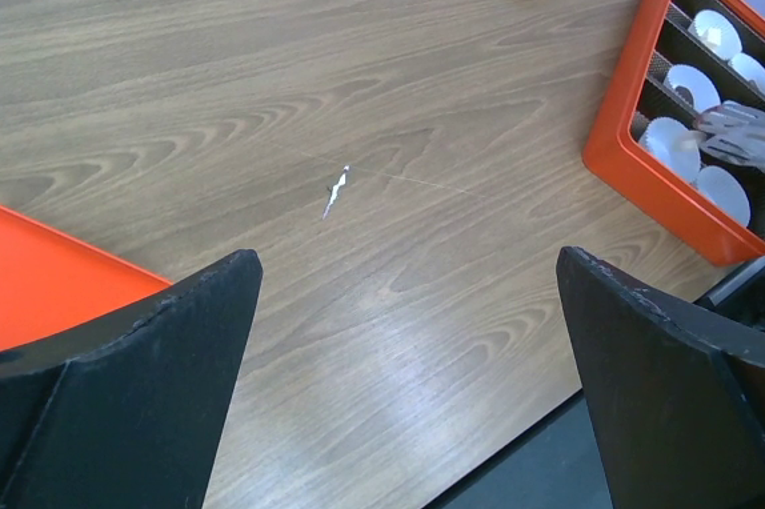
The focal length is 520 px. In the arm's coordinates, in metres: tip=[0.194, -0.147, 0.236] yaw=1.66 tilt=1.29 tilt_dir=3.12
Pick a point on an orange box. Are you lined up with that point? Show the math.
Orange box: pixel (661, 188)
Going straight down, the gripper lands at: (284, 348)
Offset right in the picture ≈ 0.328 m
Offset up in the picture ≈ 0.152 m
Picture right, in the arm's axes = (cos(yaw), sin(yaw)) = (cos(1.66), sin(1.66)) = (-0.089, 0.996)
Picture up, in the arm's axes = (-sin(yaw), cos(yaw)) = (-0.996, -0.089)
Move = offset right · picture right + offset up · picture up = 0.328 · (-0.089, 0.996) + 0.152 · (-0.996, -0.089) = (-0.181, 0.313) m
Goal = tip + move = (0.194, -0.147) + (-0.181, 0.313) = (0.013, 0.166) m
Distance to move = √((-0.181)² + 0.313²) = 0.362 m
Lined up (within 0.02 m)? 0.362 ≥ 0.02, so no
